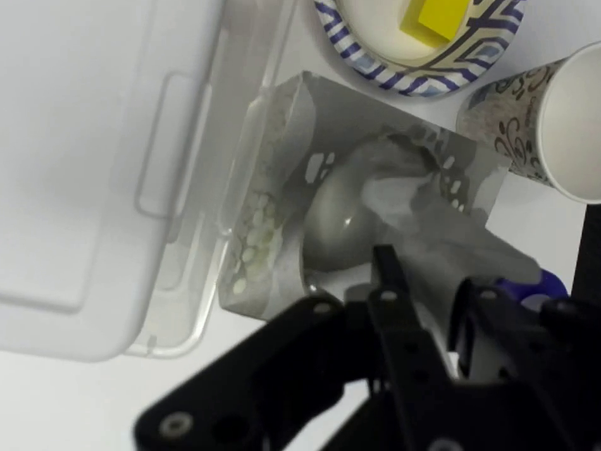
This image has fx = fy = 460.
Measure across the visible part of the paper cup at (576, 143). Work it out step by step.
Actual size: about 8.7 cm
Opposite edges: (546, 65), (600, 203)
Size in the image = sqrt((600 - 546)^2 + (203 - 65)^2) = 148 px
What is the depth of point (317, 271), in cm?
20.7
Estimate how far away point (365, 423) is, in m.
0.086
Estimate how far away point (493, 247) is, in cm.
16.0
